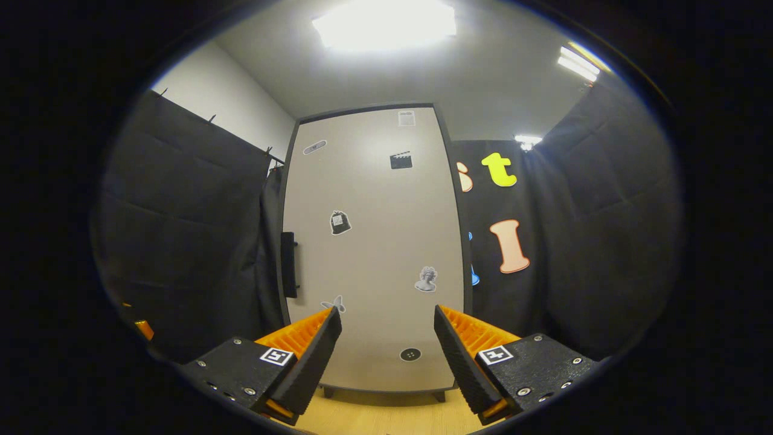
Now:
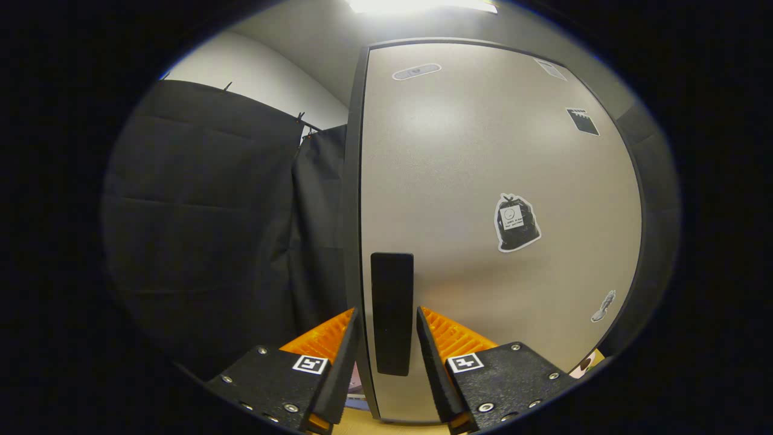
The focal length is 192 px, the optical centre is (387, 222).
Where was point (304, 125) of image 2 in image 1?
[271, 159]
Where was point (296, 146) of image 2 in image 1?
[264, 177]
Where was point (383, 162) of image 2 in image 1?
[291, 200]
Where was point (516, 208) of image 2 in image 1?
[339, 216]
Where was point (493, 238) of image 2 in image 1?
[329, 231]
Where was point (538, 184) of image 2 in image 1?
[355, 205]
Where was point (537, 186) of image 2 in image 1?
[353, 206]
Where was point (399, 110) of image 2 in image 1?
[301, 175]
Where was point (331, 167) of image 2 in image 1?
hidden
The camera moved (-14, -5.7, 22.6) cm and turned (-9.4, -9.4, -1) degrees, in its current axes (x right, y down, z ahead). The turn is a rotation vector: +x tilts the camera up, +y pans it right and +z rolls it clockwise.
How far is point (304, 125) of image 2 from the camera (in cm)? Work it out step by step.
Match in image 1: (271, 159)
Lens distortion: too large to triangulate
Depth ≈ 103.8 cm
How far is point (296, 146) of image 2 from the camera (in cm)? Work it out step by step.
Match in image 1: (264, 177)
Lens distortion: too large to triangulate
Depth ≈ 99.2 cm
